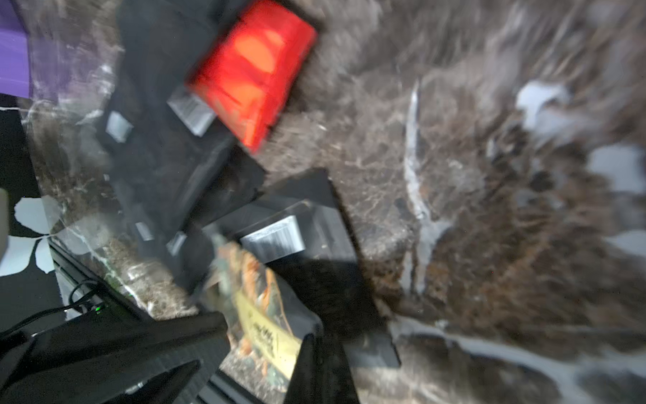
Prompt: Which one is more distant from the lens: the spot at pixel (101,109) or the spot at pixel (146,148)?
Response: spot at pixel (101,109)

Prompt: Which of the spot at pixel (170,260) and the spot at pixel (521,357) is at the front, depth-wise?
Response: spot at pixel (521,357)

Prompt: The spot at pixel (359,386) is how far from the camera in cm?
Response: 12.0

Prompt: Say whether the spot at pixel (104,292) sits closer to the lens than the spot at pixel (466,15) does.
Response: nope

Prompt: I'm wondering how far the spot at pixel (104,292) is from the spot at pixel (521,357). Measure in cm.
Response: 42.0

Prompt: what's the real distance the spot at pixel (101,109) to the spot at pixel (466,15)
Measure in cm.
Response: 28.5

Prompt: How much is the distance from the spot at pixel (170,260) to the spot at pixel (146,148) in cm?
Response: 6.7

